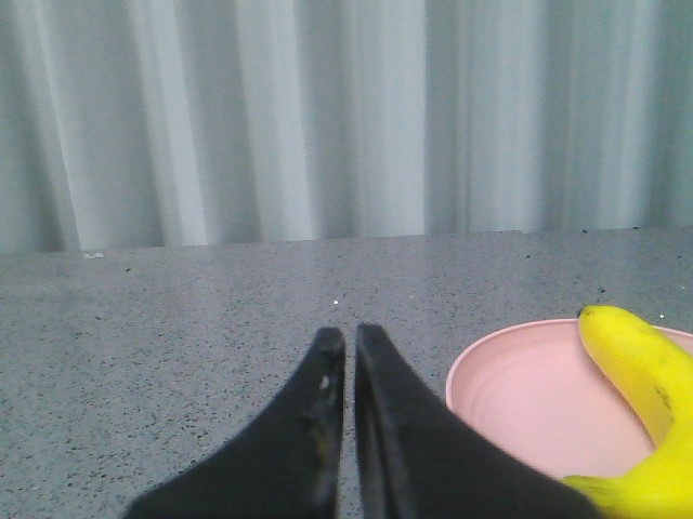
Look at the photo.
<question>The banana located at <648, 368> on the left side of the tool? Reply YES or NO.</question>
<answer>NO</answer>
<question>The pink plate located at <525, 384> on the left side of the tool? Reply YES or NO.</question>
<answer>NO</answer>
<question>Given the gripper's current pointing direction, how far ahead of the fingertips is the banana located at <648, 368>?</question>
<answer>15.5 cm from the fingertips.</answer>
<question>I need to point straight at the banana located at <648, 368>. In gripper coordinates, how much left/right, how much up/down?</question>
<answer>It's 16.9 cm right and 10.0 cm down in the gripper's frame.</answer>
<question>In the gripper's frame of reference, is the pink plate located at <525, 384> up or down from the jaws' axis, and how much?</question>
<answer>It's 14.6 cm down.</answer>
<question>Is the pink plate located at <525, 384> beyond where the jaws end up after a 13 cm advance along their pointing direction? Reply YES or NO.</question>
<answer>YES</answer>
